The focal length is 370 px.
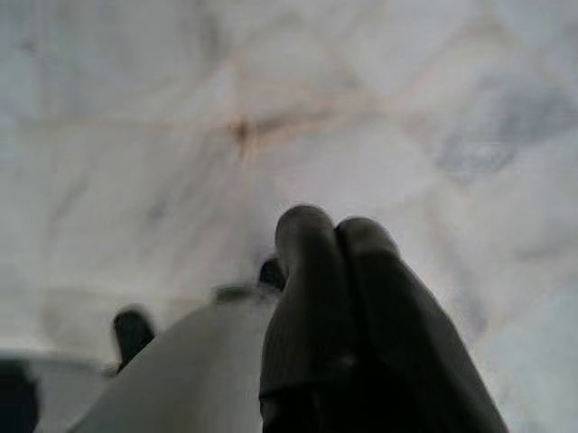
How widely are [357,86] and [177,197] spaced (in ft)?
1.24

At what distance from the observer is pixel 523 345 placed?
2.048ft

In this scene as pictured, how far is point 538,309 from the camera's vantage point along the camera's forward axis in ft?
2.05

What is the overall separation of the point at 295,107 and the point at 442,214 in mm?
318

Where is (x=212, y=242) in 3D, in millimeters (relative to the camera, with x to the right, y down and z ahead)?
(-140, 52, 646)

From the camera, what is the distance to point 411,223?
63.3 cm

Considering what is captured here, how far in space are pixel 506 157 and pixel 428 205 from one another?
15.9 centimetres

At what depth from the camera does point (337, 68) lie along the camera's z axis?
0.65m

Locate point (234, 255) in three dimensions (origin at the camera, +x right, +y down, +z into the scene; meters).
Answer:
(-0.101, 0.076, 0.644)

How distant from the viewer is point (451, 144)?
0.64 m

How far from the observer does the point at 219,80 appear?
2.170 feet

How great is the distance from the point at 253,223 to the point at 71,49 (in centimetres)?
60.2

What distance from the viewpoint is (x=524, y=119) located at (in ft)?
2.08

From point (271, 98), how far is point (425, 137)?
0.28m

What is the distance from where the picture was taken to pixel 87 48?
2.627 feet

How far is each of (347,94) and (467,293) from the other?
1.336 feet

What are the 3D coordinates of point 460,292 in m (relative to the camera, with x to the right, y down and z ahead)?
(0.293, 0.139, 0.630)

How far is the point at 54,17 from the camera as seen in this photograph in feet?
2.73
